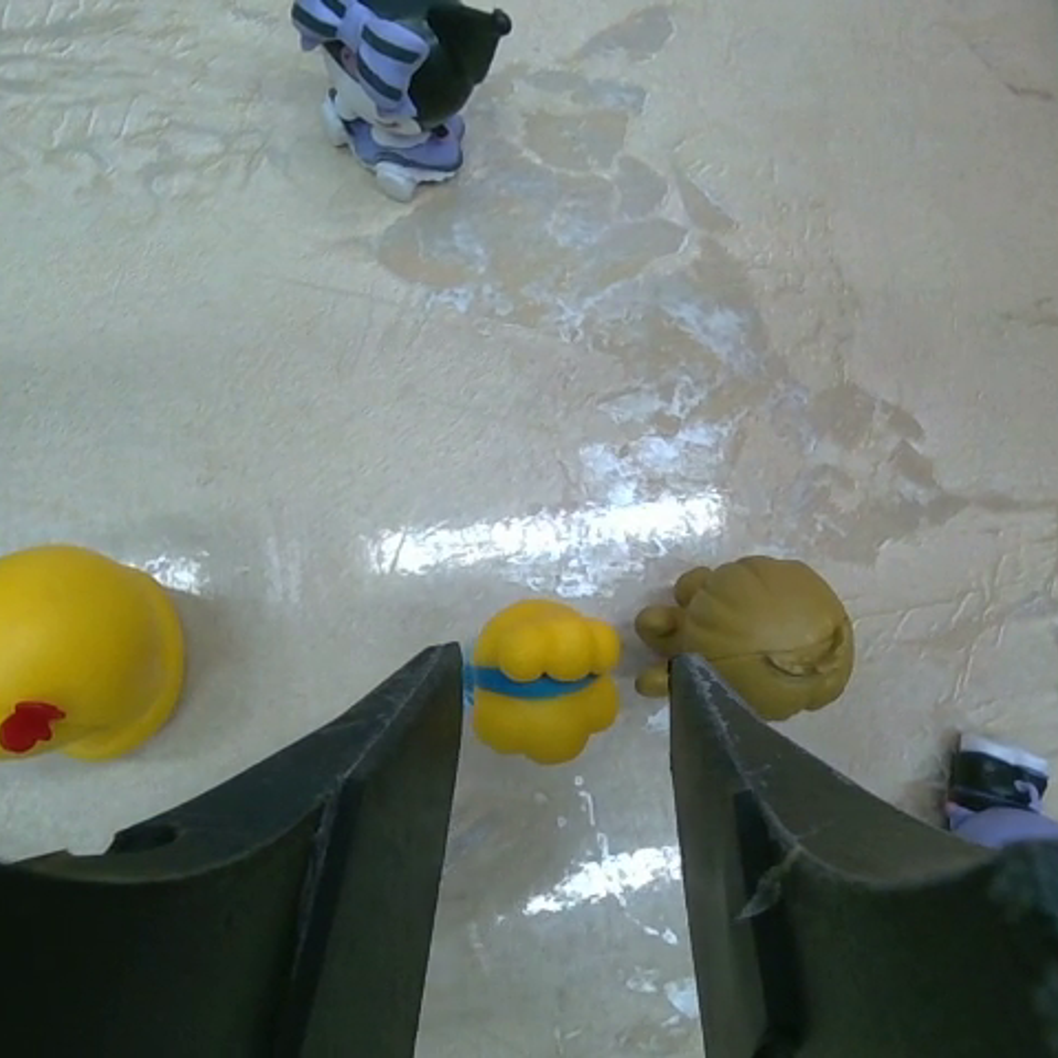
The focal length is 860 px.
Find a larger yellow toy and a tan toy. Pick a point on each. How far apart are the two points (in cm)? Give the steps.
Larger yellow toy: pixel (47, 651), depth ~ 13.7 cm
Tan toy: pixel (761, 618), depth ~ 17.3 cm
Difference across the image ~ 12.1 cm
Depth difference = 17.3 - 13.7 = 3.6 cm
Total distance = sqrt(difference across the image**2 + depth difference**2) = sqrt(12.1**2 + 3.6**2) = 12.6 cm
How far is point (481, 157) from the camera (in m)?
0.227
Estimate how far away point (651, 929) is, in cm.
20.5
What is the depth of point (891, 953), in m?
0.046
